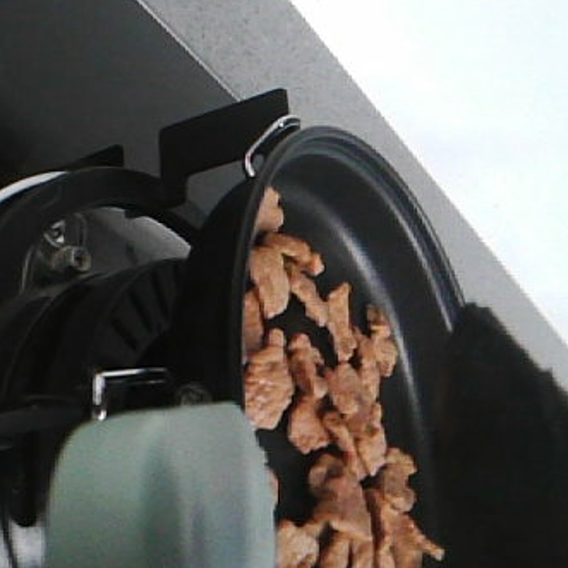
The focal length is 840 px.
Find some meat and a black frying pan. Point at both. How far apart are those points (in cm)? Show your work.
Meat: pixel (266, 385), depth: about 21.0 cm
Black frying pan: pixel (347, 201), depth: about 27.0 cm
Offset across the image: about 5.5 cm
Depth offset = 27.0 - 21.0 = 6.0 cm
Straight-line distance = sqrt(offset across the image^2 + depth offset^2) = sqrt(5.5^2 + 6.0^2) = 8.1 cm
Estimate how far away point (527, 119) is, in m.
0.52
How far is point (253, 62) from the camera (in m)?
0.41
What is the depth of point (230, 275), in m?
0.18
